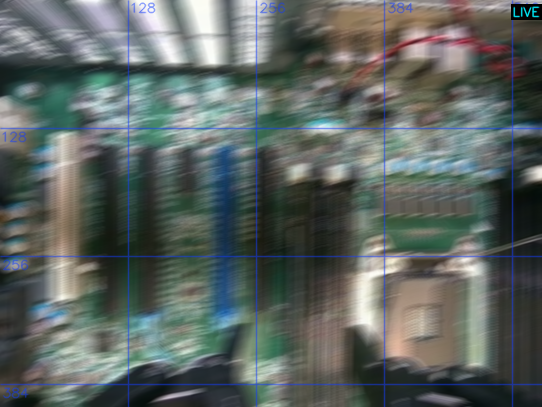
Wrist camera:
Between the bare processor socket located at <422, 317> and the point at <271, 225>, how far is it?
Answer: The direct distance between the point at <271, 225> and the bare processor socket located at <422, 317> works out to 10.5 cm.
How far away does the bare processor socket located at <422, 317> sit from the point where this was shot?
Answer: The camera is separated from the bare processor socket located at <422, 317> by 19.6 cm.
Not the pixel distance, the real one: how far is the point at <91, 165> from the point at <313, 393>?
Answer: The distance of the point at <91, 165> from the point at <313, 393> is about 17.8 cm.
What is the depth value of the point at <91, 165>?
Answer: Measured from the camera, the point at <91, 165> is 18.0 cm away.
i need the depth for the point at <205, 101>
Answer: From the lens, the point at <205, 101> is about 18.6 cm away.
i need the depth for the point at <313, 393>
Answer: The photo places the point at <313, 393> at a depth of 18.9 cm.
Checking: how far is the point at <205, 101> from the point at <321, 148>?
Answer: The distance of the point at <205, 101> from the point at <321, 148> is about 7.1 cm.
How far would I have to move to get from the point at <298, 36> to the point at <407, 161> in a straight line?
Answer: The point at <407, 161> lies at a distance from the point at <298, 36> of about 9.3 cm.
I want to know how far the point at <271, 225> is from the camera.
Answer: The point at <271, 225> sits 18.9 cm from the camera.
